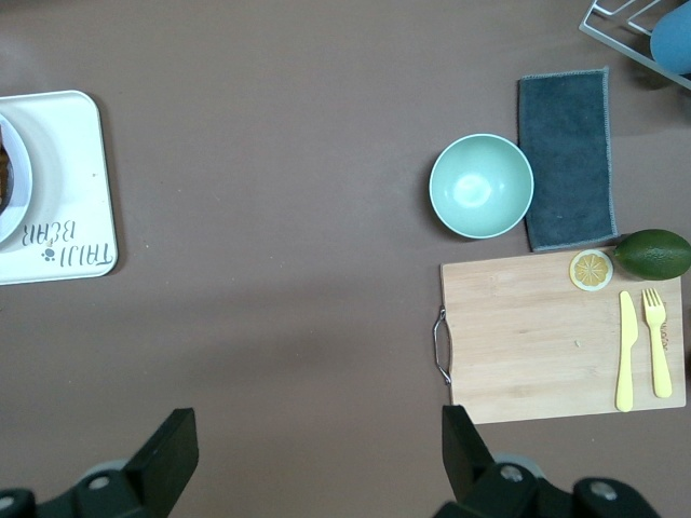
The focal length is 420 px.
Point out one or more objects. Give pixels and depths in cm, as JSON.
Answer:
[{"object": "tray", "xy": [65, 183], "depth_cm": 59.7}, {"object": "cutting board", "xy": [539, 336], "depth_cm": 59.0}]

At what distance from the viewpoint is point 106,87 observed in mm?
588

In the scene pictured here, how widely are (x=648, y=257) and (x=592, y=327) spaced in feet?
0.401

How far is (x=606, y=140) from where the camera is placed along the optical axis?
0.572 metres

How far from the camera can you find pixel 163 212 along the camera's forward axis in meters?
0.599

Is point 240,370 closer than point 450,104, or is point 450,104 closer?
point 450,104

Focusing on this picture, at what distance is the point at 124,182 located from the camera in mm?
598

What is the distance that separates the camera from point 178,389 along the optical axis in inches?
24.34

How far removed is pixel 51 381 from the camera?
2.045 ft

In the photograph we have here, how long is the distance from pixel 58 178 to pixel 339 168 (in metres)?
0.406

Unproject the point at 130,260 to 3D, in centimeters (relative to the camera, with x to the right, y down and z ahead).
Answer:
(-31.8, 0.0, 60.6)

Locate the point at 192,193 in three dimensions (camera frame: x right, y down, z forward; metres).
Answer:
(-0.222, -0.096, 0.596)

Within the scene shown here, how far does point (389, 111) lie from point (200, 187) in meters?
0.287

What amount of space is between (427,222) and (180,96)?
39.1cm

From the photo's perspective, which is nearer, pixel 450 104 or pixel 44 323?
pixel 450 104

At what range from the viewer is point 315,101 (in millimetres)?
581

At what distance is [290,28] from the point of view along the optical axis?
57.4 centimetres
